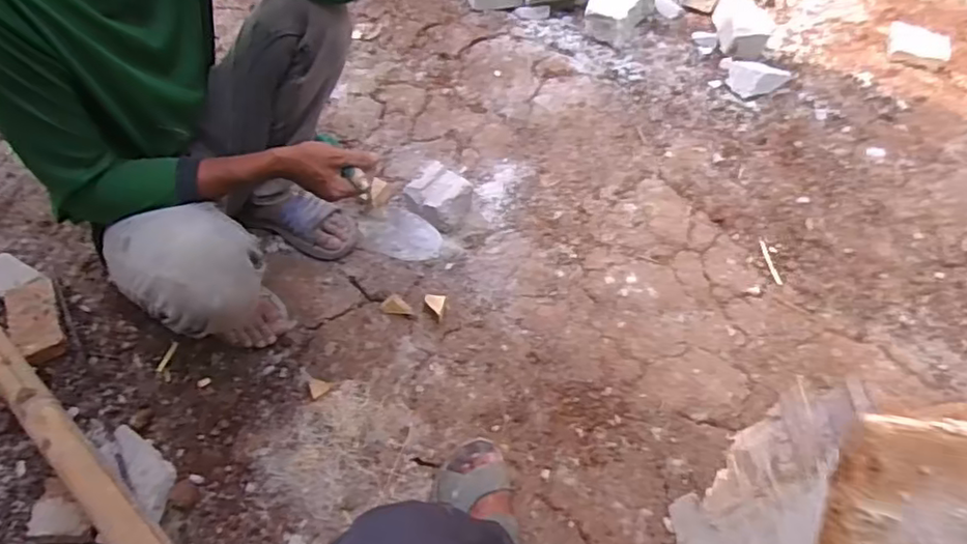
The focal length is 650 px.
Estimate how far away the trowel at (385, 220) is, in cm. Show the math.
Edge pixels: (345, 171), (433, 260)
Physical size ~ 18.2 cm
Apparent size = sqrt((433 - 345)**2 + (260 - 171)**2) = 125 px
Depth = focal length * physical size / apparent size = 650 * 18.2 / 125 = 94.6 cm
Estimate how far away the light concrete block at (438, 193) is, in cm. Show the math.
Edge pixels: (413, 177), (467, 217)
Physical size ~ 12.9 cm
Apparent size = sqrt((467 - 413)**2 + (217 - 177)**2) = 67 px
Depth = focal length * physical size / apparent size = 650 * 12.9 / 67 = 125.1 cm
